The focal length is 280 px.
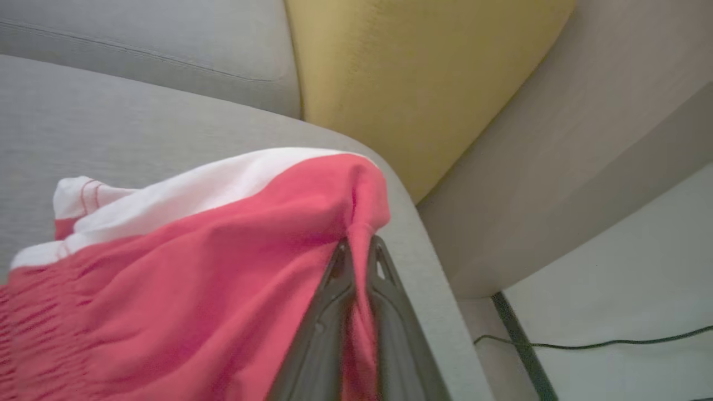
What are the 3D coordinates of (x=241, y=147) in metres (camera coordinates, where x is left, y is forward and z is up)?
(0.107, 0.253, 0.070)

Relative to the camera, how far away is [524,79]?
0.424 m

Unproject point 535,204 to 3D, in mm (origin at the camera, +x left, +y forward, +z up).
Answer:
(-290, 443, 29)

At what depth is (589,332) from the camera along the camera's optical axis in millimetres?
639

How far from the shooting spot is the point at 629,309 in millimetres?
566

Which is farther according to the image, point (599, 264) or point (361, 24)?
point (599, 264)

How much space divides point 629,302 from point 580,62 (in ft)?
1.703

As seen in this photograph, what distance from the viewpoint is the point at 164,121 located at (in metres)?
0.233

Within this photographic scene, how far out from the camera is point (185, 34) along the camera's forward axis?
0.373 meters

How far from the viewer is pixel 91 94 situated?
0.219 meters

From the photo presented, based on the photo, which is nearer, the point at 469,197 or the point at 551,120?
the point at 551,120

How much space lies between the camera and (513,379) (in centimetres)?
77.4

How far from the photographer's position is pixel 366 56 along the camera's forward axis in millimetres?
374

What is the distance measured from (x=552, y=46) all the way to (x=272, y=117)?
44.1cm

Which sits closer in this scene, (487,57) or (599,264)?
(487,57)

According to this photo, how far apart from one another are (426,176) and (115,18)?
0.532m

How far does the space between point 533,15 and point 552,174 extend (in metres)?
0.222

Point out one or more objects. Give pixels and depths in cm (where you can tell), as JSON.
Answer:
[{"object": "red shorts", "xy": [183, 278]}, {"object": "black cable", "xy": [585, 347]}, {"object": "yellow cushion", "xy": [423, 72], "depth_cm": 38.3}]
